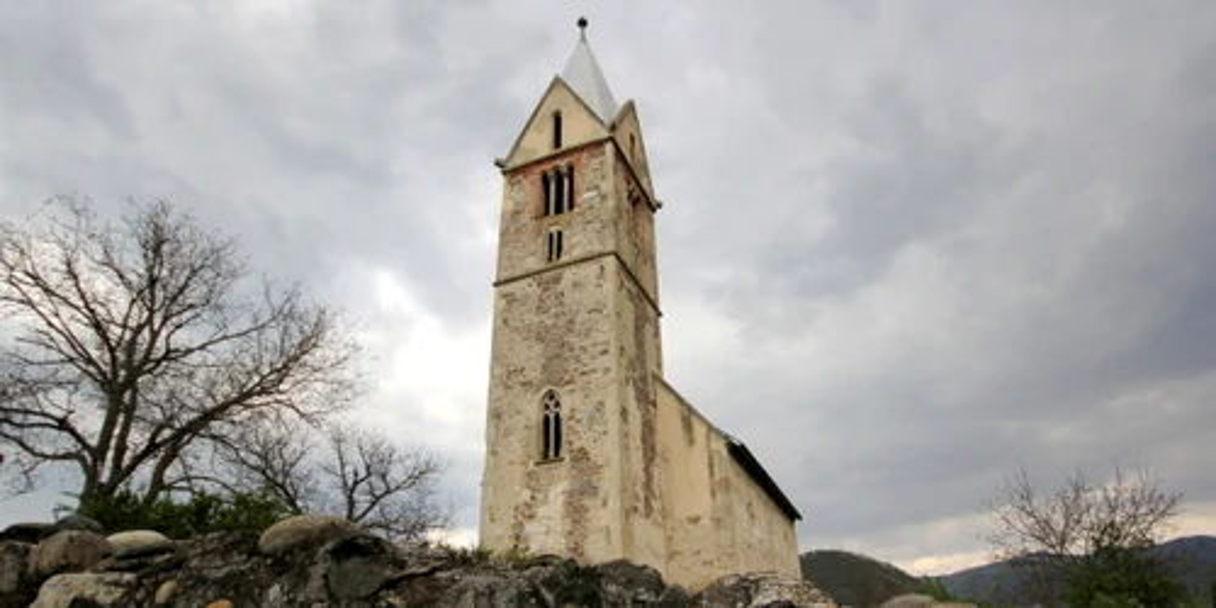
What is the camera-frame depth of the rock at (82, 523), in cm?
524.0
